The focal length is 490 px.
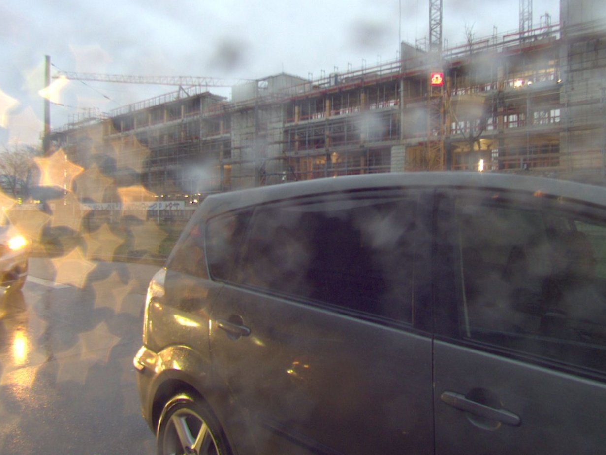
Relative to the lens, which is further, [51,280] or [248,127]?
[248,127]

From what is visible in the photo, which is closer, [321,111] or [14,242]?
[14,242]

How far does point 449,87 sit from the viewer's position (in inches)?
411

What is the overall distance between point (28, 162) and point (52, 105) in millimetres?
5383

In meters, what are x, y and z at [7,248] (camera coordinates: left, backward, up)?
(4.81, -8.20, -0.31)

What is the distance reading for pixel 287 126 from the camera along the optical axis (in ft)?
212

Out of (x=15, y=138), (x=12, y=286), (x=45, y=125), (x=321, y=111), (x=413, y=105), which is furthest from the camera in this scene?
(x=321, y=111)

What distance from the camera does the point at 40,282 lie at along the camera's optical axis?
9.89 meters

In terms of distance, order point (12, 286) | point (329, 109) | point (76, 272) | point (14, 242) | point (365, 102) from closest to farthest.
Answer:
point (12, 286)
point (14, 242)
point (76, 272)
point (365, 102)
point (329, 109)

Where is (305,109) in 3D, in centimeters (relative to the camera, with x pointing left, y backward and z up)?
(-52, -6804, 1603)

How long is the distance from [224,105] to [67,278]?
66.1 metres

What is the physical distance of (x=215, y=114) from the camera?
75.7 meters

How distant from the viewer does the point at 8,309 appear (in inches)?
313

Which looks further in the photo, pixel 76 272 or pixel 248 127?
pixel 248 127

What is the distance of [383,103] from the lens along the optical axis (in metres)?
54.1

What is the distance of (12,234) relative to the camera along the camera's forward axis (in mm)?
8152

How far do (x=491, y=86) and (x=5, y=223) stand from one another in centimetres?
925

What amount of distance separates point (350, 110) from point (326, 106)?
12.3 ft

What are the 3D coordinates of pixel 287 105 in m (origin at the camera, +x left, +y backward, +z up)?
(1.94, -64.77, 15.83)

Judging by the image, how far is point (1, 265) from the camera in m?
8.02

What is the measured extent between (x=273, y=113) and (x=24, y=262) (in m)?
60.5

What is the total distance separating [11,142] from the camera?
30492mm

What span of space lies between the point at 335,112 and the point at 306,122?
10217mm
